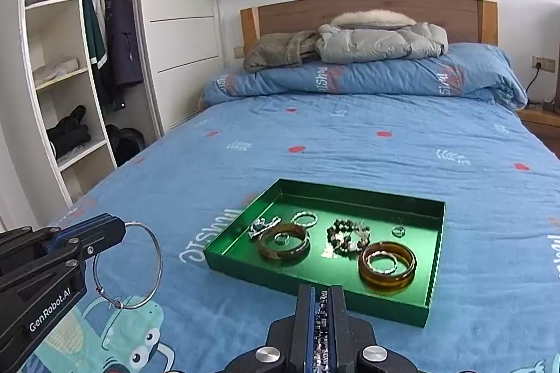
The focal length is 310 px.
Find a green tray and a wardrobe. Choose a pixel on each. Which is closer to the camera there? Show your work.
Green tray: at (397, 213), depth: about 49.7 cm
Wardrobe: at (186, 44), depth: about 154.5 cm
Comparison: 49.7 < 154.5
Answer: green tray
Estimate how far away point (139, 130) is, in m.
1.54
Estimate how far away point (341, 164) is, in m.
0.69
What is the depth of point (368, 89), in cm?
127.3
